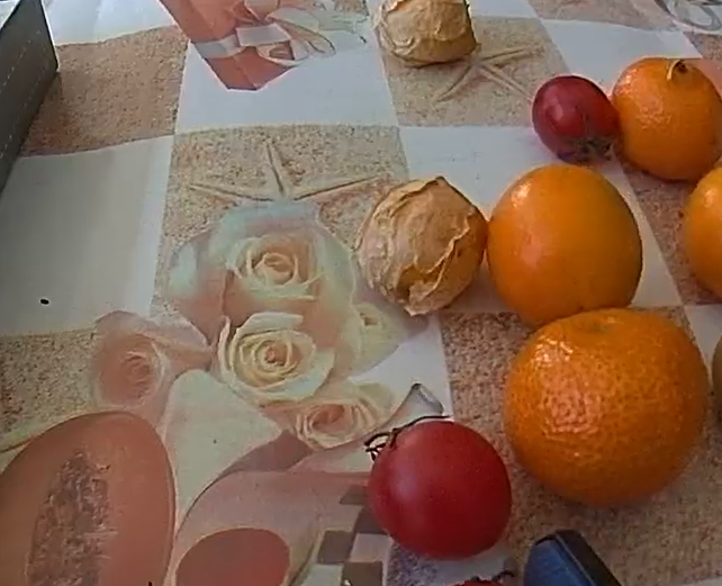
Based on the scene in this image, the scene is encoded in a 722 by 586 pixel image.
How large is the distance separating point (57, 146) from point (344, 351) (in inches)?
4.35

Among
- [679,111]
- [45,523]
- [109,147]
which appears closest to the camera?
[45,523]

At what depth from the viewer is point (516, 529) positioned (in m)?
0.122

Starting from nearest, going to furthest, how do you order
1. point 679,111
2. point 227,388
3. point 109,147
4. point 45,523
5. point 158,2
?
point 45,523
point 227,388
point 679,111
point 109,147
point 158,2

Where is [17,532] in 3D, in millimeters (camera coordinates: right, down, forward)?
(-64, 46, 114)

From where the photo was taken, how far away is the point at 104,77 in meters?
0.209

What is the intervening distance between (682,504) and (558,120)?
10.0 centimetres

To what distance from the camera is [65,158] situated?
0.603 feet

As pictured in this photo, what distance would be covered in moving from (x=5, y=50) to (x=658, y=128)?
179 mm

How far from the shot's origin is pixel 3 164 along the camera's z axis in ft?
0.565

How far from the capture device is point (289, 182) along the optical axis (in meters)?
0.175

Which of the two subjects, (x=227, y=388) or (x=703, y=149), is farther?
(x=703, y=149)

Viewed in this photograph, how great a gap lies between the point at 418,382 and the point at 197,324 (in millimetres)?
49

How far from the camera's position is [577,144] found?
17.6 centimetres

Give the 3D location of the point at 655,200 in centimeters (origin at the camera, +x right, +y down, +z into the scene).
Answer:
(8.3, -2.6, 18.0)

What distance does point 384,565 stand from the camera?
11.6 centimetres

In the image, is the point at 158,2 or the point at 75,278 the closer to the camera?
the point at 75,278

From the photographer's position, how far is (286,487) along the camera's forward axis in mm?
124

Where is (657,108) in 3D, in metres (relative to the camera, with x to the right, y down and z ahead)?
(0.080, -0.049, 0.168)

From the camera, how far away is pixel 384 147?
186 millimetres

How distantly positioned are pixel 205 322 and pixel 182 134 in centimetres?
6.8

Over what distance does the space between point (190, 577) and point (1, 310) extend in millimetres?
81
